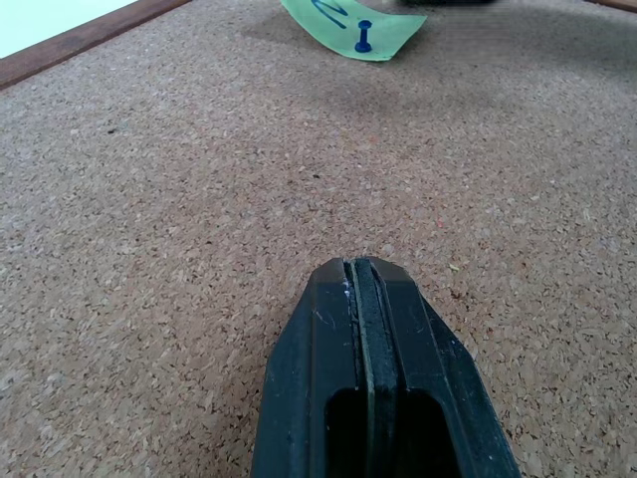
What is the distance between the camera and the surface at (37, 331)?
About 3.8 in.
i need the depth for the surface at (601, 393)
About 3.6 in.
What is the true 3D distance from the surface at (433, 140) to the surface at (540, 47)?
About 4.2 in.
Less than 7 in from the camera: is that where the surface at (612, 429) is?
Yes.
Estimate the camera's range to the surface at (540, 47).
About 7.8 in.
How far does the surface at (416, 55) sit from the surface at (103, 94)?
About 5.6 in.
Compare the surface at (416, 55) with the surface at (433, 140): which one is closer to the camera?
The surface at (433, 140).
